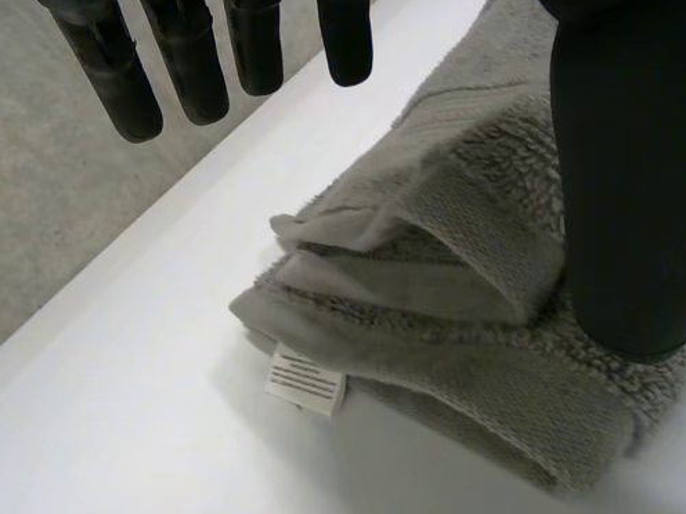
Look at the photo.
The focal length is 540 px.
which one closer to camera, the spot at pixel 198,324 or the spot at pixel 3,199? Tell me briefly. The spot at pixel 198,324 sits closer.
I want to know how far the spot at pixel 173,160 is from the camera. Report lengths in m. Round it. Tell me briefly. 0.68 m, roughly.
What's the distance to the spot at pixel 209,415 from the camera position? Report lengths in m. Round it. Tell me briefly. Around 0.30 m.
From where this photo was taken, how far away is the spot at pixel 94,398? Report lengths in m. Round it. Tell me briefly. Roughly 0.38 m from the viewpoint.
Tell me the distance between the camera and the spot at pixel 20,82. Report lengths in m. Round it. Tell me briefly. It's roughly 0.59 m from the lens.
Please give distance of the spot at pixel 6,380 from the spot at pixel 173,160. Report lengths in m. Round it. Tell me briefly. 0.31 m or so.
